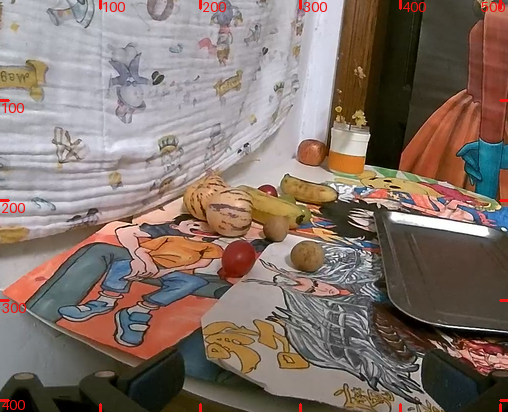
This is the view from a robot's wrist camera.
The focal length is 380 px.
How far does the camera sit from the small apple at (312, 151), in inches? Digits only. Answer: 31.9
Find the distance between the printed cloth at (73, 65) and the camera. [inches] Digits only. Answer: 10.3
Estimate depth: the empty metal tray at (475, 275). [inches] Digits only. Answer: 13.3
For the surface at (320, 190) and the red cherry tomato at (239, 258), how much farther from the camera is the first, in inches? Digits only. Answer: 8.6
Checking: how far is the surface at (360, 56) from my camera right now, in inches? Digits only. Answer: 31.0
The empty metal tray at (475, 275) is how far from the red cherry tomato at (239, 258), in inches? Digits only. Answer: 9.8
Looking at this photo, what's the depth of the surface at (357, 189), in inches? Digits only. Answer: 24.0
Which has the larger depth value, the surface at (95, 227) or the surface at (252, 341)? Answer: surface at (95, 227)
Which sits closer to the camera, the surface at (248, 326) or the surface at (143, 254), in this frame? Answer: surface at (248, 326)
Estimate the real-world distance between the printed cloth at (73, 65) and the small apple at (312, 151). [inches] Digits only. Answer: 24.1
